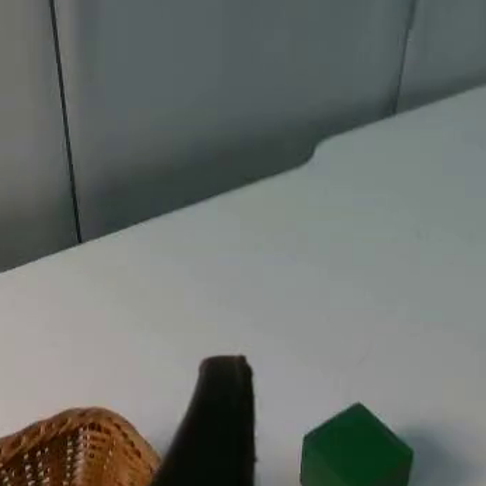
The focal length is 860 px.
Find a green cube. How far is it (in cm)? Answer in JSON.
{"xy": [356, 452], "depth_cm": 53.1}
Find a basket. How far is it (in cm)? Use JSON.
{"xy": [61, 450], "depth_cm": 53.6}
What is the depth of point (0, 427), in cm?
61.7
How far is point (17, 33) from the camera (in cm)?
72.1
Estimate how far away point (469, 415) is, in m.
0.617
